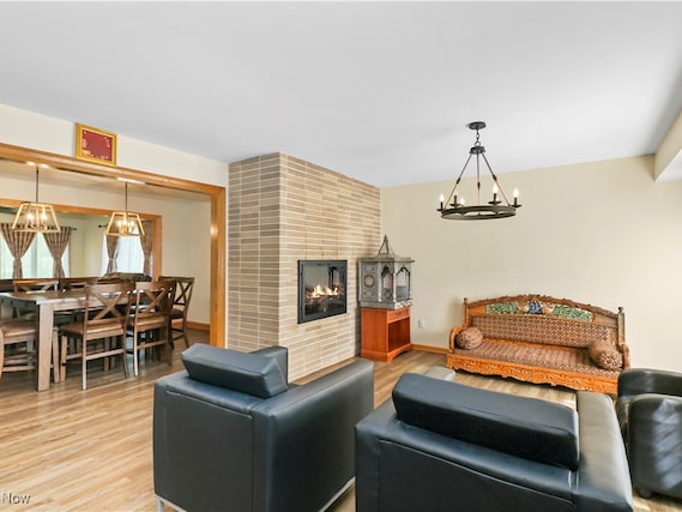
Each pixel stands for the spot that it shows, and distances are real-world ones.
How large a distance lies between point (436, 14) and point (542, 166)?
326 cm

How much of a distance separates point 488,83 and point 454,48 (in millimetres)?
482

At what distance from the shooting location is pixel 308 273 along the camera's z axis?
410 cm

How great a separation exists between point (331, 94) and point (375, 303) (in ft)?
9.78

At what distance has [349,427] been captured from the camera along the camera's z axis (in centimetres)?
192

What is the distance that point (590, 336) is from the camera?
3.84 m

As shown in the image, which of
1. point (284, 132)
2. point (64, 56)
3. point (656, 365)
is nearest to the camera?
point (64, 56)

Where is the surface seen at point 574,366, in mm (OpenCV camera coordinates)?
(2309, 1088, 3470)

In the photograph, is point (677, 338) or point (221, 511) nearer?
point (221, 511)

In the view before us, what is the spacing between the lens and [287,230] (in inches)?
149

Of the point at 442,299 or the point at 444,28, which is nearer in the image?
the point at 444,28

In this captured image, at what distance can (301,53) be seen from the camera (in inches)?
75.4

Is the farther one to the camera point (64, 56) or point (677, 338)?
point (677, 338)

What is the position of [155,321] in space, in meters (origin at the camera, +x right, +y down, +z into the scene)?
(-2.19, 0.78, 4.23)

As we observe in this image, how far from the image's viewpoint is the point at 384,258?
469cm

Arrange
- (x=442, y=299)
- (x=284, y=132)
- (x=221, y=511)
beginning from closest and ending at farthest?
(x=221, y=511) < (x=284, y=132) < (x=442, y=299)

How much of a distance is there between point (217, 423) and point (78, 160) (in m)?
2.56

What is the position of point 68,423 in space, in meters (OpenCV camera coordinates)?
(-2.11, 1.30, 2.79)

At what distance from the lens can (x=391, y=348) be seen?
15.6 ft

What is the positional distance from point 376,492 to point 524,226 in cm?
395

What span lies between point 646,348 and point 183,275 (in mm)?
6890

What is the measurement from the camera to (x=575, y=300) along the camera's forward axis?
409cm

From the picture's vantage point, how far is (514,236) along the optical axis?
176 inches
